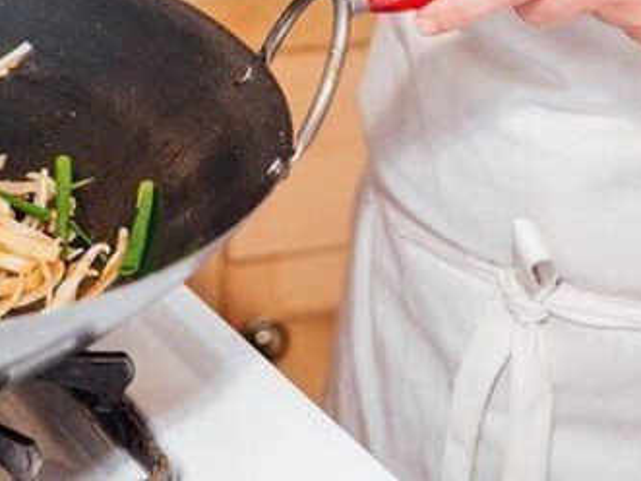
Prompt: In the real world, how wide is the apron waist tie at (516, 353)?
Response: 0.05m

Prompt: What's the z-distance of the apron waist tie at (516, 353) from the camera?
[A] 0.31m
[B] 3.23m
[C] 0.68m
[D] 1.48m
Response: [D] 1.48m

